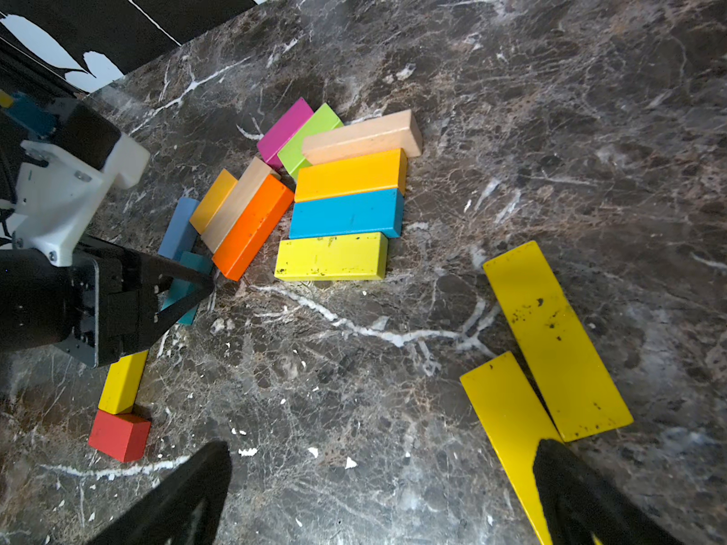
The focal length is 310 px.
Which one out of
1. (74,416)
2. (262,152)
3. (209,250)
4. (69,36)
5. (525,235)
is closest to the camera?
(525,235)

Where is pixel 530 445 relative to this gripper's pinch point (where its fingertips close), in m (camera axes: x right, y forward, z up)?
(0.074, 0.047, -0.024)

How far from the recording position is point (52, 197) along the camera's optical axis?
19.3 centimetres

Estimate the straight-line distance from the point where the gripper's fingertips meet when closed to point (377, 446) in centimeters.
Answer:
10.4

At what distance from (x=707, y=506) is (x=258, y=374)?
258mm

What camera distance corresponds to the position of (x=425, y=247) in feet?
0.68

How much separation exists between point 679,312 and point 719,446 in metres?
0.05

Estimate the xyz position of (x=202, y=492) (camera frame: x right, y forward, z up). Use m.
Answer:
(-0.042, 0.081, -0.054)

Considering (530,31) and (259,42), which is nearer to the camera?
(530,31)

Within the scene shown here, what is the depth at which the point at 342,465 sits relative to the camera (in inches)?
7.59

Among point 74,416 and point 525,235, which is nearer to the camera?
point 525,235

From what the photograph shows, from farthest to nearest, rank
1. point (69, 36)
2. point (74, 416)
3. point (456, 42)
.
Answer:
point (69, 36), point (74, 416), point (456, 42)

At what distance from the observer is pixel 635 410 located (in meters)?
0.14

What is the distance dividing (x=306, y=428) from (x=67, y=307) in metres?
0.17

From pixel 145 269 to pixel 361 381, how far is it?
0.16 m

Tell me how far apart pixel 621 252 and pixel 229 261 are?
27.7cm

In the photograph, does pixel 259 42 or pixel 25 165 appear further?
pixel 259 42

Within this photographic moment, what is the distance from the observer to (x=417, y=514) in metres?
0.17

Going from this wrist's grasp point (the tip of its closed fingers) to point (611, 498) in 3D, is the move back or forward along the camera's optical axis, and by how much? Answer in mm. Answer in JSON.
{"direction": "back", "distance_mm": 28}

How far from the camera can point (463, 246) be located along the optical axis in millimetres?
195

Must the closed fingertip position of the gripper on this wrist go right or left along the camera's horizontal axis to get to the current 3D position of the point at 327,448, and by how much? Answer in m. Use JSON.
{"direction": "left", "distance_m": 0.028}

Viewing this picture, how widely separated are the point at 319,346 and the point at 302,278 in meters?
0.05

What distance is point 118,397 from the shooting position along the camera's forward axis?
0.29 metres

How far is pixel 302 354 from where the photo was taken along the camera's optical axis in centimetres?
22.9

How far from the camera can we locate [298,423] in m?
0.21

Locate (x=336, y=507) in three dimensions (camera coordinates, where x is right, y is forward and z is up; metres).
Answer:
(-0.016, 0.187, -0.136)

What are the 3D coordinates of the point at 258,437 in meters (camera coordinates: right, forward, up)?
(-0.077, 0.227, -0.113)
